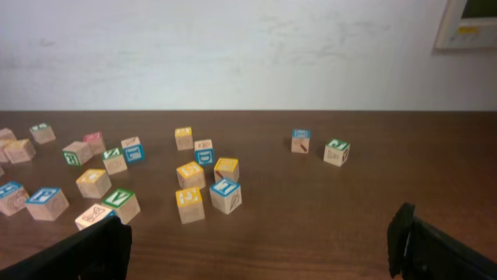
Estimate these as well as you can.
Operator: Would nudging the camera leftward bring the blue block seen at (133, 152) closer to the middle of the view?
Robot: yes
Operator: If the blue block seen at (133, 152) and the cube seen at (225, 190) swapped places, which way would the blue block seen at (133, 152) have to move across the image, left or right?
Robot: right
